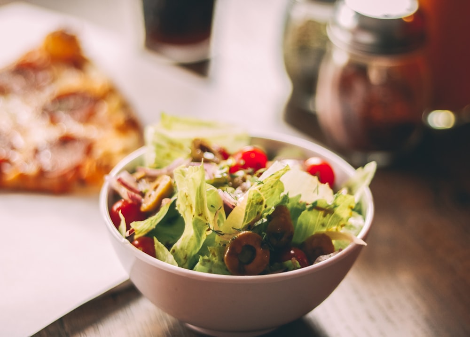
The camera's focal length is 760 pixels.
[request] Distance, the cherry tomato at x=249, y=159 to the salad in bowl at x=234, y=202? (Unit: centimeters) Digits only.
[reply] 5.0
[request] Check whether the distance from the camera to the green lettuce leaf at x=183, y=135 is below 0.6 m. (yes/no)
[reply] Yes
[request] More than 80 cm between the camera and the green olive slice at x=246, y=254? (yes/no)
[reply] No
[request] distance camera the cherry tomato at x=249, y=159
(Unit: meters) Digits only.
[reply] 0.414
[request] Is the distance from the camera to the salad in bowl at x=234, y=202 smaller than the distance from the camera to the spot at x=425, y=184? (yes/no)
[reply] Yes
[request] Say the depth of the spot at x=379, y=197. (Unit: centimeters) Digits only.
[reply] 52.0
